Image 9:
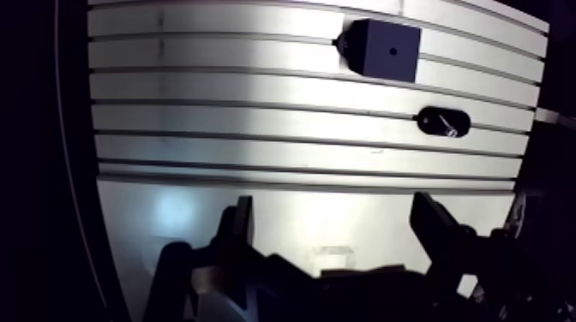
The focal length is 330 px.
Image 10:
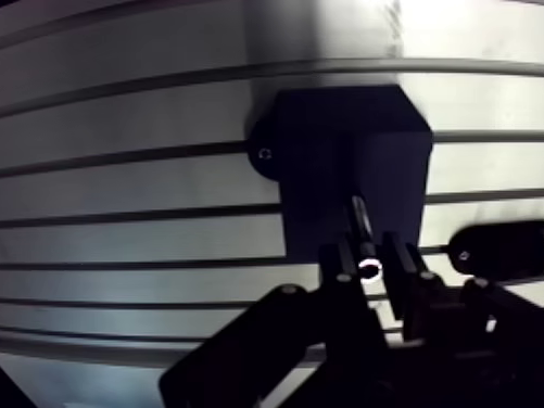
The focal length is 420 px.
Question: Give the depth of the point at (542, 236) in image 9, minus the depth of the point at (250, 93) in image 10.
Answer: 163.4 centimeters.

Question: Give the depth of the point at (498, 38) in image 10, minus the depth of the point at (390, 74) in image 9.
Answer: -17.5 centimeters.

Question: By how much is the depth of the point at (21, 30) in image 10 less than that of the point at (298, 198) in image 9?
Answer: 29.9 centimeters.

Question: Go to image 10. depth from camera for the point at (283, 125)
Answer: Approx. 20.4 centimeters.

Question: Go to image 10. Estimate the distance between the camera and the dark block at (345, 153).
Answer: Approx. 19.1 centimeters.

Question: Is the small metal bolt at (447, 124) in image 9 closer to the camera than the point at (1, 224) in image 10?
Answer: No.

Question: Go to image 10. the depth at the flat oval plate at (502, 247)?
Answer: Approx. 28.9 centimeters.

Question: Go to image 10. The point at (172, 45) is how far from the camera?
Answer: Approx. 23.0 centimeters.

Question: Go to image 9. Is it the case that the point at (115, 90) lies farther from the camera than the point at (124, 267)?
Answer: No.

